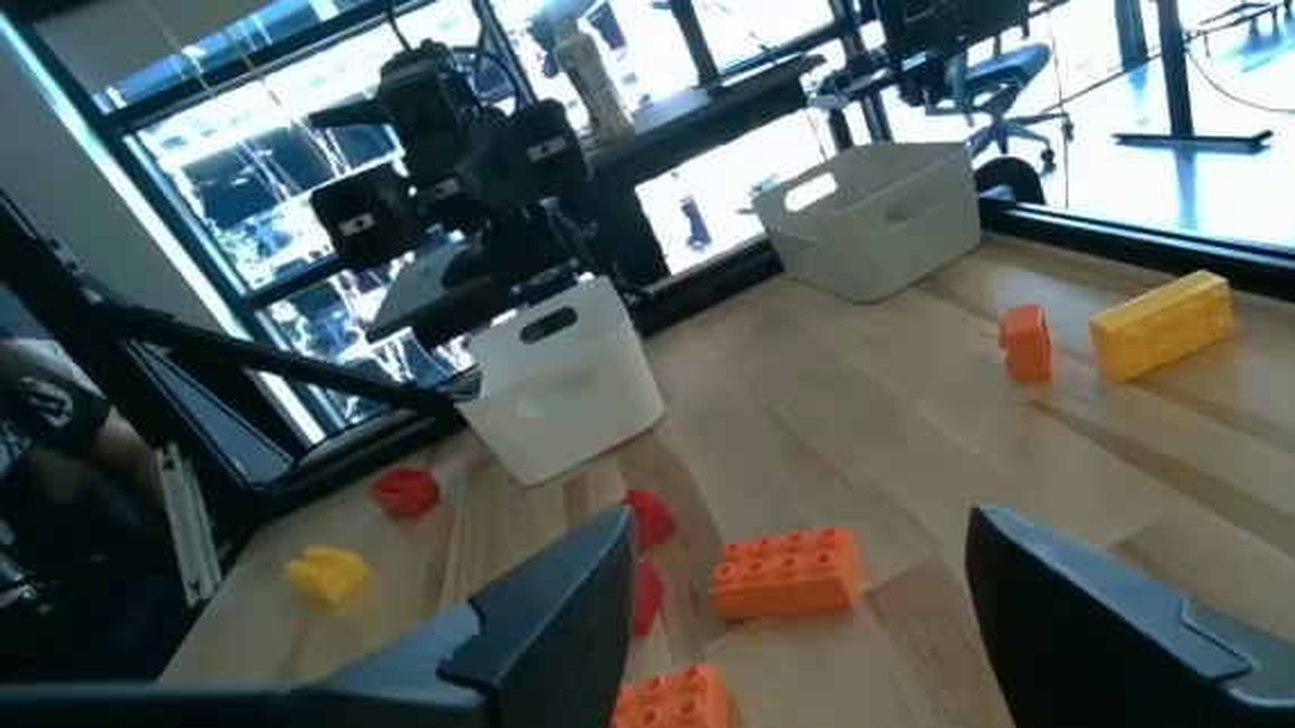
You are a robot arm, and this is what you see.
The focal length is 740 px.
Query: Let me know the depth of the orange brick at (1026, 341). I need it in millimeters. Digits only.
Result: 405
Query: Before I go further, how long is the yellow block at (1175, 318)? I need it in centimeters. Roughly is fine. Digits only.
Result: 7
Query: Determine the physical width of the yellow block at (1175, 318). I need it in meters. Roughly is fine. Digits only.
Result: 0.04
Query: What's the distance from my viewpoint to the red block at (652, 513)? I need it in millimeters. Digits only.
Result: 420
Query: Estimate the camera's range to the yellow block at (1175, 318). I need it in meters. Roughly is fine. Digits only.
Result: 0.37
